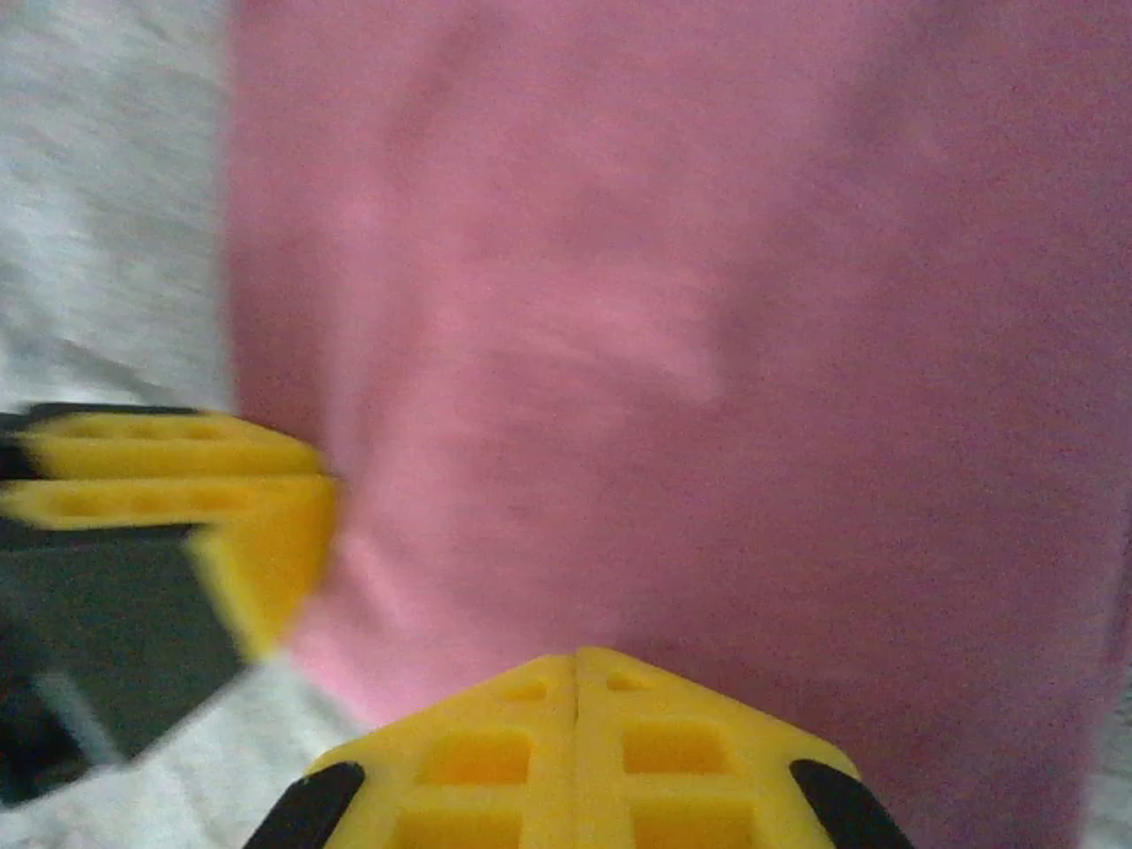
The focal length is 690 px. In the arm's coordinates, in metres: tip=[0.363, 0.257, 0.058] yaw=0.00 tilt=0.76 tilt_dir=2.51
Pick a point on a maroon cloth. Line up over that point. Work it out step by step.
Maroon cloth: pixel (697, 328)
Going straight down, the gripper lands at: (694, 623)
Gap right in the picture ≈ 0.002 m
Gap up in the picture ≈ 0.052 m
Picture right, in the arm's axes = (cos(yaw), sin(yaw)) = (cos(0.00), sin(0.00)) = (1.000, 0.000)
Picture up, in the arm's axes = (-sin(yaw), cos(yaw)) = (0.000, 1.000)
Move = gap right × picture right + gap up × picture up = 0.002 × (1.000, 0.000) + 0.052 × (0.000, 1.000) = (0.002, 0.052) m
Target = tip + move = (0.363, 0.257) + (0.002, 0.052) = (0.365, 0.309) m
Distance to move = √(0.002² + 0.052²) = 0.052 m
Lined up to begin with (within 0.02 m)? 0.052 ≥ 0.02, so no
